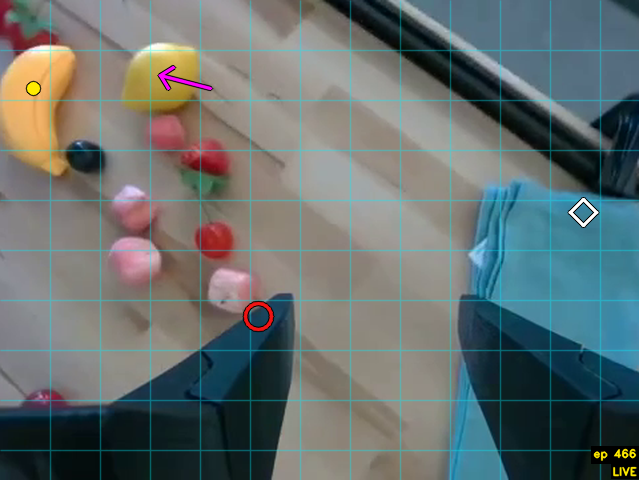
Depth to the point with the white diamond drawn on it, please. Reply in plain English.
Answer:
Estimated at 289 mm.
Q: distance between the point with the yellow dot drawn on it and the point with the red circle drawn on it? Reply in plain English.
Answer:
Estimated: 315 mm.
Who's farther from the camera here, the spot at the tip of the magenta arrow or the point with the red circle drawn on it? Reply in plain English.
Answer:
The spot at the tip of the magenta arrow, by depth.
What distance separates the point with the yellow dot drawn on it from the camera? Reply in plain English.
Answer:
Somewhere near 314 mm.
